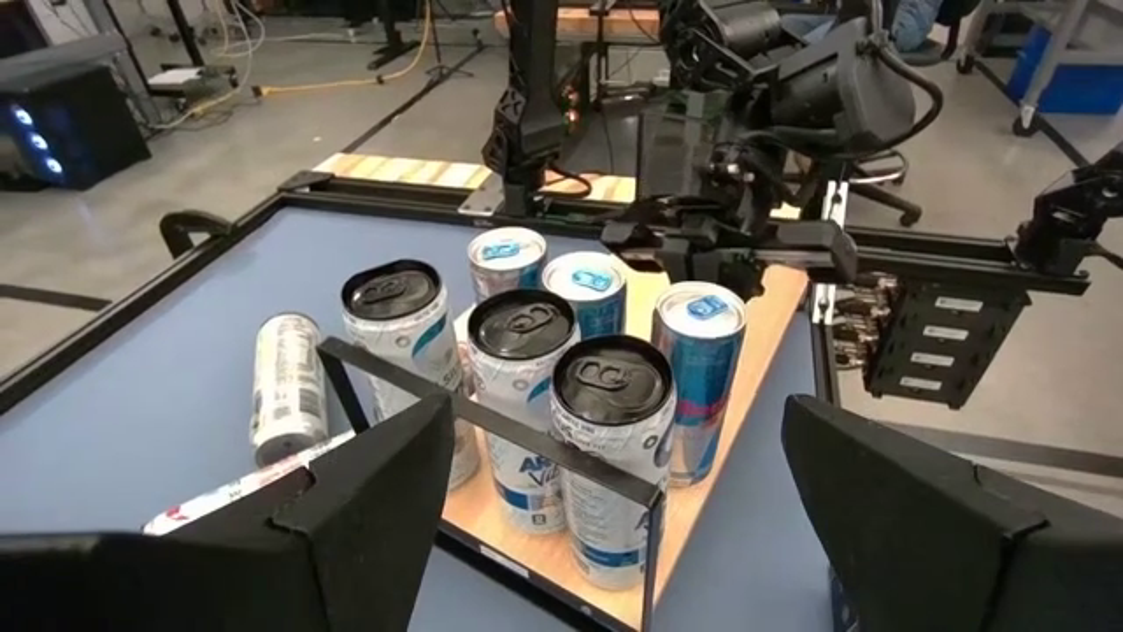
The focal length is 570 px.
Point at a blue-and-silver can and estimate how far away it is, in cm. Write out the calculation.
Location: (509, 248)
Opposite edges: (470, 269), (545, 251)
Size in the image = √((545 − 470)² + (269 − 251)²) = 77 px
Real size ≈ 5.2 cm
Depth = focal length × real size ÷ size in the image = 570 × 5.2 ÷ 77 = 38.5 cm
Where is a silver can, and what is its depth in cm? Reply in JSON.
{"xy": [520, 323], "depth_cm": 29.8}
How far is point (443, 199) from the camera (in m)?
0.814
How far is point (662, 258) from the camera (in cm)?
41.5
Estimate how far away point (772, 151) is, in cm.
37.9
